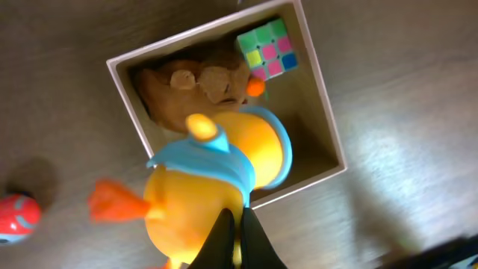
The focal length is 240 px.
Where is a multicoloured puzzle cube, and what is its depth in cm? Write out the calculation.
Position in the image: (264, 43)
Edge pixels: (258, 27), (278, 74)
Size in pixels = sqrt((278 - 258)^2 + (74 - 27)^2) = 51 px
Actual size ≈ 5.6 cm
Depth = focal length * actual size / size in pixels = 240 * 5.6 / 51 = 26.4 cm
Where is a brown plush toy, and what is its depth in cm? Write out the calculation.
Position in the image: (191, 87)
Edge pixels: (147, 106), (249, 76)
Size in pixels = sqrt((249 - 147)^2 + (106 - 76)^2) = 106 px
Actual size ≈ 11.2 cm
Depth = focal length * actual size / size in pixels = 240 * 11.2 / 106 = 25.4 cm
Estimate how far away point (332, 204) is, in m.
0.385
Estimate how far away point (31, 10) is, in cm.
28.6
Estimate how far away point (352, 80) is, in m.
0.355
